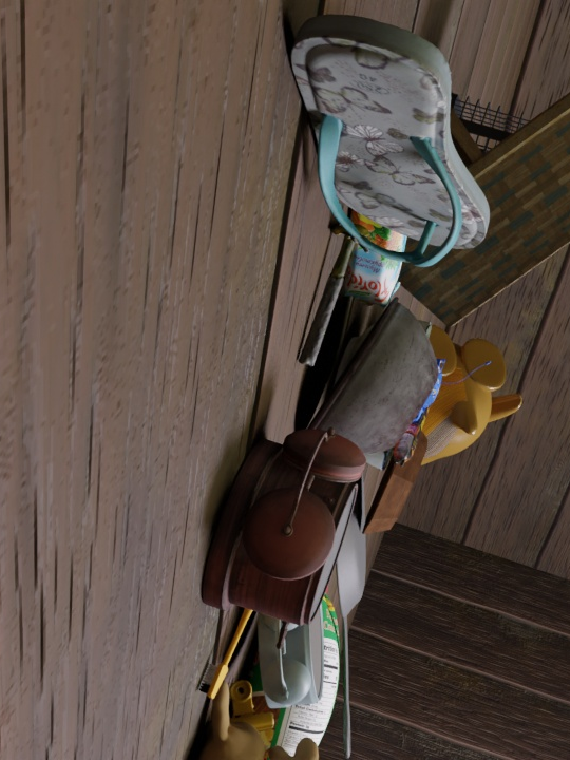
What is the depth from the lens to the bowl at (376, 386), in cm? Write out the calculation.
Opposite edges: (425, 325), (351, 441)
Real size across the view ≈ 13.5 cm
Apparent size = √((425 - 351)² + (441 - 325)²) = 138 px
Focal length ≈ 970 px
Depth = focal length · real size / apparent size = 970 · 13.5 / 138 = 94.9 cm
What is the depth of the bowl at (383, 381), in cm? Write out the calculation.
Opposite edges: (424, 324), (351, 441)
Real size across the view ≈ 11.6 cm
Apparent size = √((424 - 351)² + (441 - 324)²) = 138 px
Depth = focal length · real size / apparent size = 970 · 11.6 / 138 = 81.5 cm
